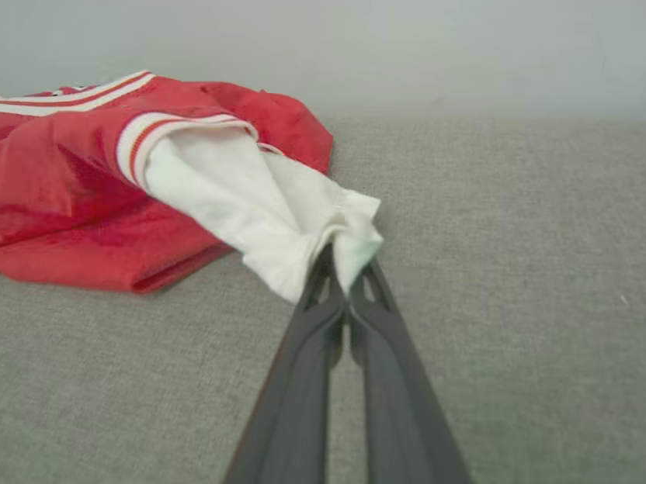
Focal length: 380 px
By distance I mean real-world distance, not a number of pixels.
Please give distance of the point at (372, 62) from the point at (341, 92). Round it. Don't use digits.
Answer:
Two inches.
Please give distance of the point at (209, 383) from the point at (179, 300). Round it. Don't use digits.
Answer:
Two inches.
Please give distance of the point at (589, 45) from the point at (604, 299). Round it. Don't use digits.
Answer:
Eleven inches.
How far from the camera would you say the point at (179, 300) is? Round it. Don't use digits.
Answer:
Seven inches.
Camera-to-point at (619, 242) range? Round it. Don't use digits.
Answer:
Seven inches.
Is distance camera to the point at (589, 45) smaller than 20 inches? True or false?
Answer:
True.
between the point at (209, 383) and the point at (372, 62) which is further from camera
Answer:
The point at (372, 62).
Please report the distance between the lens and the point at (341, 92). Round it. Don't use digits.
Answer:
Sixteen inches.
